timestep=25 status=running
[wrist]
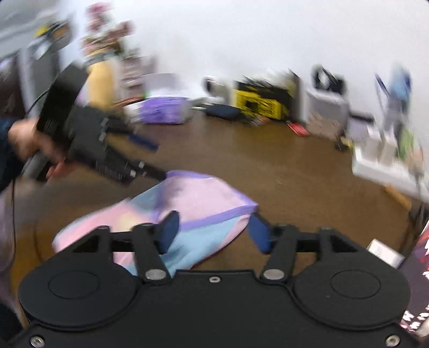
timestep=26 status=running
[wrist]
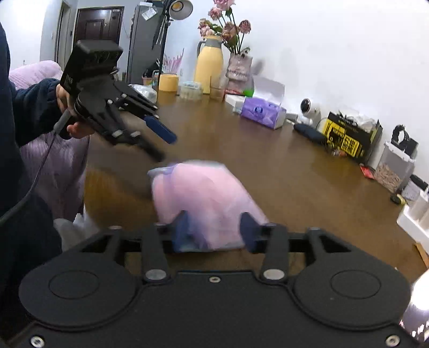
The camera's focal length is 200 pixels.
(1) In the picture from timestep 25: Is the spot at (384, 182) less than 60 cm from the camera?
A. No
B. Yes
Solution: B. Yes
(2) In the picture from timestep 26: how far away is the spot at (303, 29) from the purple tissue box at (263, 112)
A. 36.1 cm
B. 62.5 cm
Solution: A. 36.1 cm
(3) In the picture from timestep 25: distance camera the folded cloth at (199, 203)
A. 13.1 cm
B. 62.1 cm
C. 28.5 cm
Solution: C. 28.5 cm
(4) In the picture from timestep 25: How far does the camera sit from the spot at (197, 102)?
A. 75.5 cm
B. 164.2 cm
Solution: A. 75.5 cm
